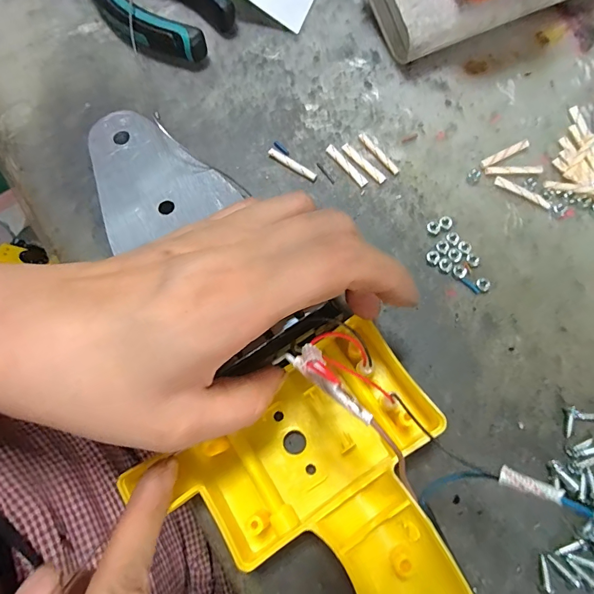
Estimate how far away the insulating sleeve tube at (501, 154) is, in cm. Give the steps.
Opposite edges: (480, 166), (529, 142)
Actual size ≈ 3.0 cm
Size in pixels = √((529 - 480)² + (166 - 142)²) = 55 px
Focal length ≈ 400 px
Depth = focal length × actual size / size in pixels = 400 × 3.0 / 55 = 21.8 cm
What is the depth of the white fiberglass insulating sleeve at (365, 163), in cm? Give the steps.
Opposite edges: (342, 145), (384, 182)
Actual size ≈ 3.1 cm
Size in pixels = √((384 - 342)² + (182 - 145)²) = 56 px
Depth = focal length × actual size / size in pixels = 400 × 3.1 / 56 = 22.1 cm
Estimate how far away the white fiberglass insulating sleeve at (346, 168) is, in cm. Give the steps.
Opposite edges: (327, 146), (365, 186)
Actual size ≈ 3.0 cm
Size in pixels = √((365 - 327)² + (186 - 146)²) = 55 px
Depth = focal length × actual size / size in pixels = 400 × 3.0 / 55 = 21.8 cm
